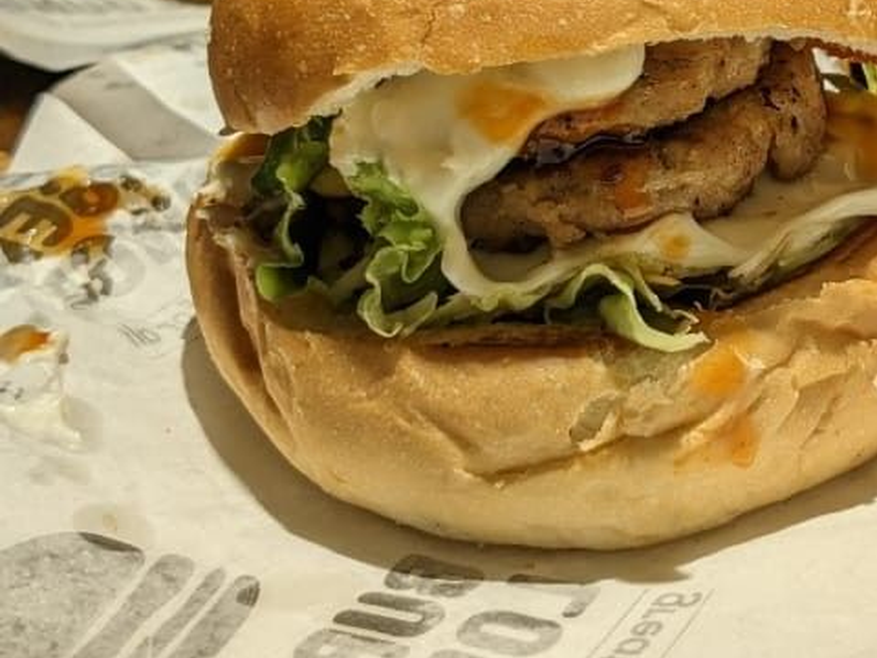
Measured from the camera, the grilled chicken patty near [665, 164] is 0.40 m away.
In this image, the depth of the burger near [575, 180] is roughly 0.40 m.
From the lens, the bottom bun near [603, 396] is about 0.38 m away.
